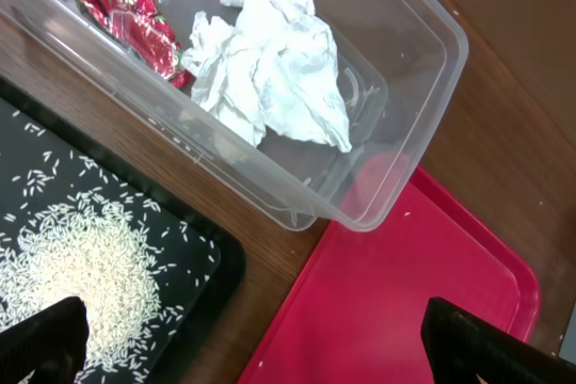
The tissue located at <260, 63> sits two hundred forty-seven millimetres from the gripper's fingertips.
